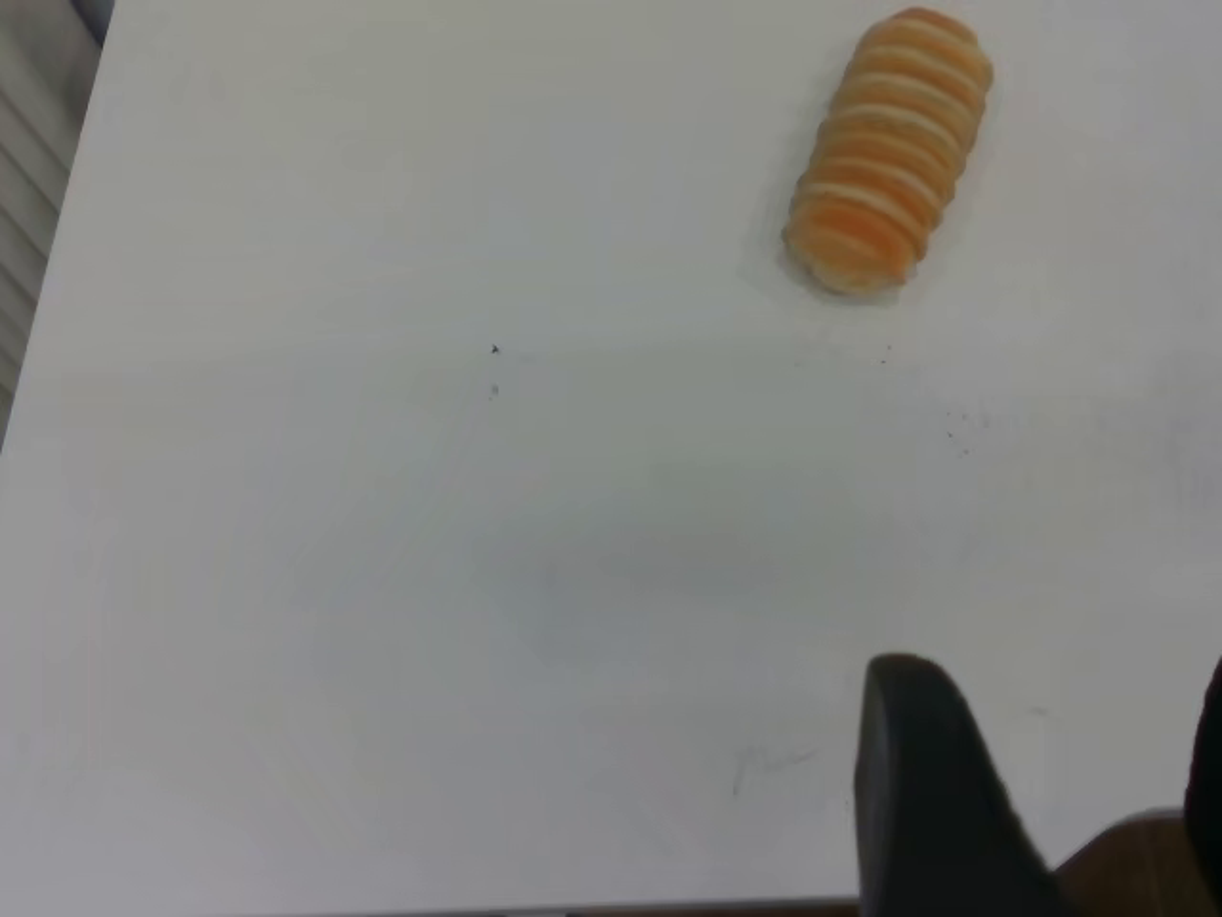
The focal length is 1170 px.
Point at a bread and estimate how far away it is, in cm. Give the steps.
Location: (898, 134)
Endpoints: (821, 125), (956, 179)
Size in pixels = sqrt((956 - 821)^2 + (179 - 125)^2) = 145 px
Real size ≈ 6.3 cm
Distance from the camera = focal length * real size / size in pixels = 1170 * 6.3 / 145 = 50.8 cm
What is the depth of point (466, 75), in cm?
58.6
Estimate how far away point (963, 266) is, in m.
0.51
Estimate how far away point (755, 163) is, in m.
0.55
